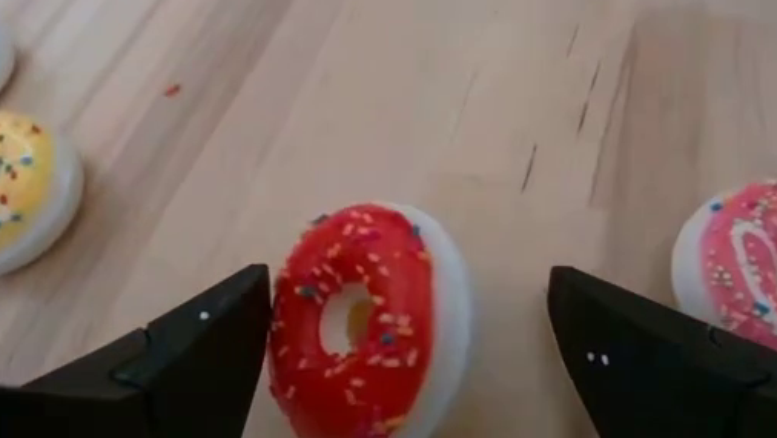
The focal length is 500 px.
In the camera view, which side of the pink donut @ [774, 226], left or right, faces toward the gripper? Format: JSON

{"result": "left"}

Rotate the picture 90 degrees anticlockwise: which edge, top or bottom, is the pink donut @ [774, 226] now closer to? Format: JSON

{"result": "top"}

